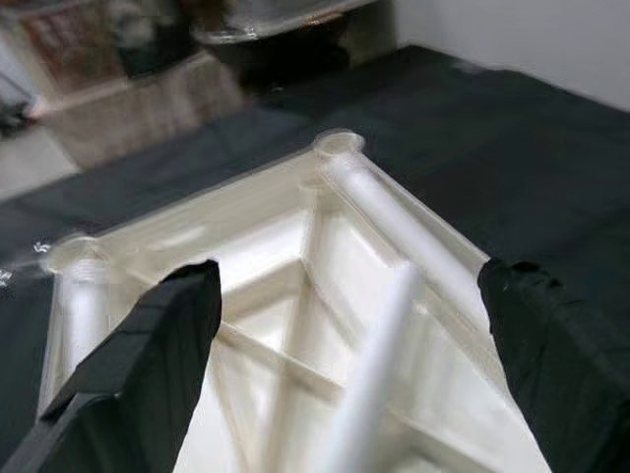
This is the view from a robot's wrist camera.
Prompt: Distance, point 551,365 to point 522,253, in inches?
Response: Approximately 12 inches.

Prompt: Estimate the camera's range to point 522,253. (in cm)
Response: Roughly 35 centimeters from the viewpoint.

